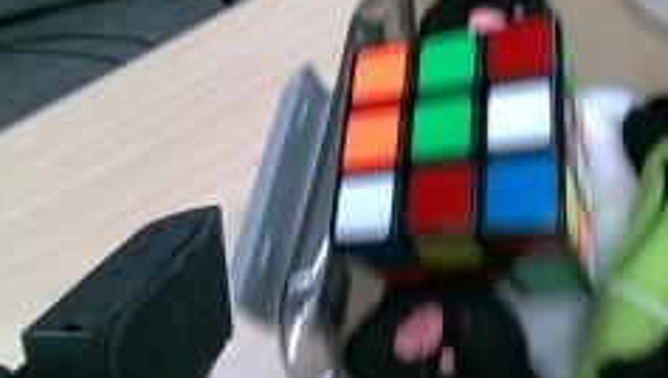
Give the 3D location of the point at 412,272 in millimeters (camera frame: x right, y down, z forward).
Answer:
(21, 21, 155)

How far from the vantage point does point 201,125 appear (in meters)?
0.354

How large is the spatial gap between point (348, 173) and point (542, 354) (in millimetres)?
75

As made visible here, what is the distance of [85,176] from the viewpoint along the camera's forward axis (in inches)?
13.48

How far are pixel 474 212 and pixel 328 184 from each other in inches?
1.65

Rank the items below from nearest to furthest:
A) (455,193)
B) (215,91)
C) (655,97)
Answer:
(455,193) < (655,97) < (215,91)

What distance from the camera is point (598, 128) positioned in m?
0.186

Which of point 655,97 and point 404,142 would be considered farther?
point 655,97

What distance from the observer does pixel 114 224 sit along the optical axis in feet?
1.060

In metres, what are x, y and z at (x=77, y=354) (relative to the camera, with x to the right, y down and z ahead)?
(-0.026, 0.017, 0.067)

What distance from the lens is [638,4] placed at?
0.201m

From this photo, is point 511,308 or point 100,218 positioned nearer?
point 511,308

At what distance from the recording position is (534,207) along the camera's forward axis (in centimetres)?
13.4

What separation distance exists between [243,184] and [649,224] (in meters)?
0.213

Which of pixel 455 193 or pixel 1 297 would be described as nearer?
pixel 455 193

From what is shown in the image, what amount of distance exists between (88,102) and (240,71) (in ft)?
0.289

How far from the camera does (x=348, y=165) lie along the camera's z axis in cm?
15.9

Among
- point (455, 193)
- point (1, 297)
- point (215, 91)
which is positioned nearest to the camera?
point (455, 193)

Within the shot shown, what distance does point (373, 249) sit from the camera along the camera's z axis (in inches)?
5.87

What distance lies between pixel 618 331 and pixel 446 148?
6.8cm

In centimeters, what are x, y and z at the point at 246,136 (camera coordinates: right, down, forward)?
(-4.7, -2.8, 34.6)

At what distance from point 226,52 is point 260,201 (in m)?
0.222

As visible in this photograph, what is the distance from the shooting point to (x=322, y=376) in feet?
0.447
